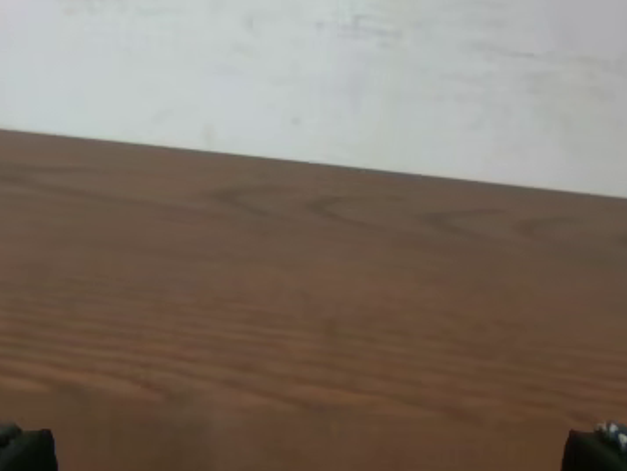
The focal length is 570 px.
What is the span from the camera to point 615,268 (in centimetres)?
50.3

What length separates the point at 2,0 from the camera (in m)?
0.524

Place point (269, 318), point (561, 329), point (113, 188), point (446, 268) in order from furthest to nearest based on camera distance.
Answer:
point (113, 188) > point (446, 268) > point (561, 329) > point (269, 318)

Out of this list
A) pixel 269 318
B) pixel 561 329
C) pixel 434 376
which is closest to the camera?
pixel 434 376

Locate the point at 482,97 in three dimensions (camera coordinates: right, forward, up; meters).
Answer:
(0.170, 0.581, 0.139)

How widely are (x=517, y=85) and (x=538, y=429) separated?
36.9cm

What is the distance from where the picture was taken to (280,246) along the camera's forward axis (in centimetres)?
46.1

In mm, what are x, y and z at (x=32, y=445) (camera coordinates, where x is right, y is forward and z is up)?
(-43, 86, -32)

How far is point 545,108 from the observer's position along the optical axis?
58.8cm

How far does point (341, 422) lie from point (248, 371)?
6.4cm

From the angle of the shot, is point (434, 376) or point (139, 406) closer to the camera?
point (139, 406)

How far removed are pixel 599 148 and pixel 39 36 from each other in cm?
57.7

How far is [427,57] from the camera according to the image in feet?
1.836

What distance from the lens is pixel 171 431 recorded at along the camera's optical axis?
294mm

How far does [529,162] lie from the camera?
0.617 m

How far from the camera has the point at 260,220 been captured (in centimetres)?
49.3

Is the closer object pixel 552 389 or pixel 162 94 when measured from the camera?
pixel 552 389

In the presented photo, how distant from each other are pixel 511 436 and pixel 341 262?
7.29 inches

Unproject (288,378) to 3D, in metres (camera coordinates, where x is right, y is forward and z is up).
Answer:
(-0.015, 0.338, -0.085)

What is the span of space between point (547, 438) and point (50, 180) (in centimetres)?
44.3

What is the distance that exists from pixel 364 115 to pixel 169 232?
0.242m

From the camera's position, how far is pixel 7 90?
56.3 centimetres

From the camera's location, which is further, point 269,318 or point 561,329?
point 561,329
